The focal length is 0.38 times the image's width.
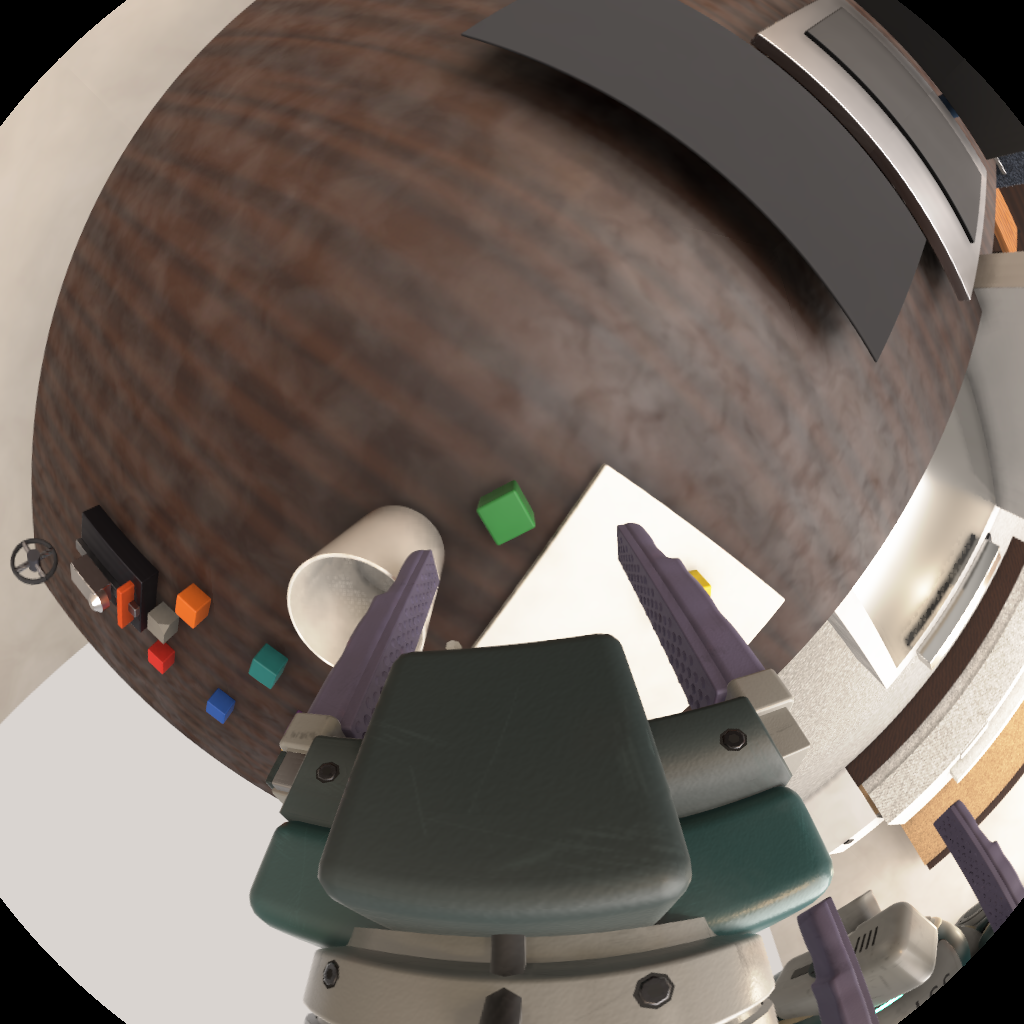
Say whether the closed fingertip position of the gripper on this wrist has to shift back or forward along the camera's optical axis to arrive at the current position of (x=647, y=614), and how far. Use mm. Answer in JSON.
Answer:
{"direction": "back", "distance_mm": 46}

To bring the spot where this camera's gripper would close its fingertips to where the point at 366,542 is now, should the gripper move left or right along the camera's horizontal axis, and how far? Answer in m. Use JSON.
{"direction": "left", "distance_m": 0.082}

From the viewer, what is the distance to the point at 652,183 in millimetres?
189

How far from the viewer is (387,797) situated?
0.090 ft

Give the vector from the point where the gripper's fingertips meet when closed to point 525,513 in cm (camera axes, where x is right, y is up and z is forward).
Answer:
(0.2, 1.8, 6.9)

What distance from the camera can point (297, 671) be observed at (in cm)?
31.9

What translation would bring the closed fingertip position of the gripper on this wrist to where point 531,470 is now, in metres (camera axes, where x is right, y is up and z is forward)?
(0.007, 0.046, 0.089)

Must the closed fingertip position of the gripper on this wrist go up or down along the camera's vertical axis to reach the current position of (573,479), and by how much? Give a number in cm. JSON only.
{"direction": "up", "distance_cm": 4.1}

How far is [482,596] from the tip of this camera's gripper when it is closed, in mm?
131

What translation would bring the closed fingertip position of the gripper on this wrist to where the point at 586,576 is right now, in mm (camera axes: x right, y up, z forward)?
(48, -28, 105)

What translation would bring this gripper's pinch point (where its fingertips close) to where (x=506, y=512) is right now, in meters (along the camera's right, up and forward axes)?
(-0.009, 0.018, 0.069)

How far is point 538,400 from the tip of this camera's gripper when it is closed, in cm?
11.8

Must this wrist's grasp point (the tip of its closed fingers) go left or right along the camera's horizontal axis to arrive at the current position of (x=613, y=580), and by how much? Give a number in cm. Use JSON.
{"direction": "right", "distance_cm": 6.8}

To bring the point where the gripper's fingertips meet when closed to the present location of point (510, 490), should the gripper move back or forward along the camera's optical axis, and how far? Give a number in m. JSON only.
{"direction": "forward", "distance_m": 0.067}

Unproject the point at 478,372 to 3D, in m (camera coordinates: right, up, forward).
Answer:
(-0.021, 0.089, 0.236)

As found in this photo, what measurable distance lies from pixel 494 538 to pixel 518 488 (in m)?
0.036

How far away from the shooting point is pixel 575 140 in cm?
17.9

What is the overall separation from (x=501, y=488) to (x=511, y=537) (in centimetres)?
3.4

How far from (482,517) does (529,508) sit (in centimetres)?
3.3

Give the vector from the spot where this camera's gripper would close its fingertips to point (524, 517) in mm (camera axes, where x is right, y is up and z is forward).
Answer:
(2, 15, 70)
